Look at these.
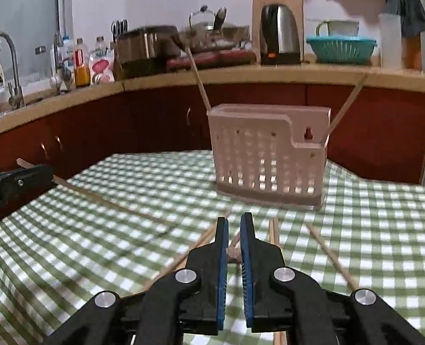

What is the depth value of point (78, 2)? 1.191 m.
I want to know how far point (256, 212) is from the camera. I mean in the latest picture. 0.398 m.
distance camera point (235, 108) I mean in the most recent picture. 0.431 m.
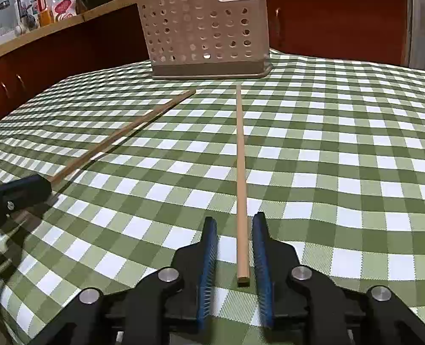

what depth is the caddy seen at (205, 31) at 0.300 m.
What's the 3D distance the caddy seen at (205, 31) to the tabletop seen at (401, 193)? 0.288 m.
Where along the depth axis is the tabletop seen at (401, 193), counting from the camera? 0.128 m.
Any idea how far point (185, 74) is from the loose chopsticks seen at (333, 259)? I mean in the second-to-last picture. 0.728 m.
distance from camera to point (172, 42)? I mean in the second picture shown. 0.331 m.
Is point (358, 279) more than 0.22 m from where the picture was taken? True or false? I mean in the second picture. False.
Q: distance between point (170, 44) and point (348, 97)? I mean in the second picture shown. 0.245 m.
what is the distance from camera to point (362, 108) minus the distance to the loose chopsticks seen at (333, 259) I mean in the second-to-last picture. 0.324 m.
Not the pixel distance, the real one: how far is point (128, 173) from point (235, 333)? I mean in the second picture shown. 0.138 m.
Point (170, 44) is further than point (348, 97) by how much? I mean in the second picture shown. 0.092 m.
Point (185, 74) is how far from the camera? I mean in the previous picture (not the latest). 0.818 m.
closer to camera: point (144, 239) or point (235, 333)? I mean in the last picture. Point (235, 333).
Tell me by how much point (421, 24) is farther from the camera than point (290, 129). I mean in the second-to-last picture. 0.354 m.
